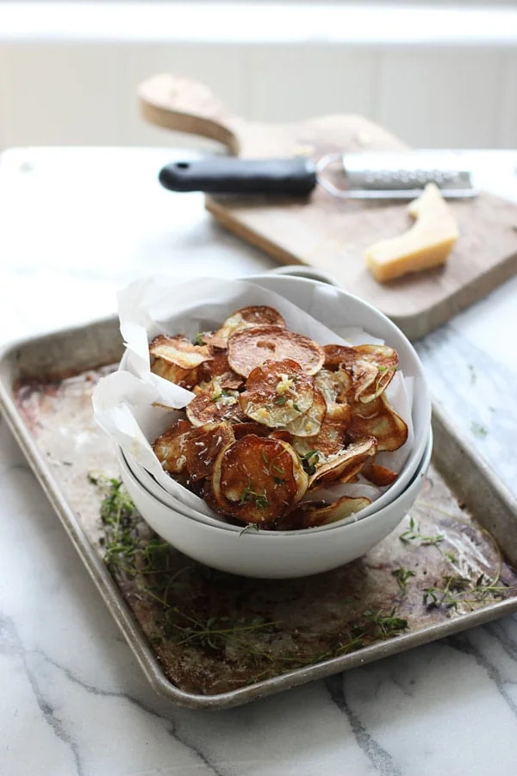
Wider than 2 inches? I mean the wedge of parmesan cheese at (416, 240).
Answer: No
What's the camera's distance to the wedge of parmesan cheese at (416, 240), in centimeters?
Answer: 114.1 centimeters
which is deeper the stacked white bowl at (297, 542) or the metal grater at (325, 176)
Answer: The metal grater
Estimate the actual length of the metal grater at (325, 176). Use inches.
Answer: 10.3 inches
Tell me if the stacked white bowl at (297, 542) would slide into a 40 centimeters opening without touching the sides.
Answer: Yes
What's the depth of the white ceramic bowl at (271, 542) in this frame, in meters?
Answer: 0.790 meters
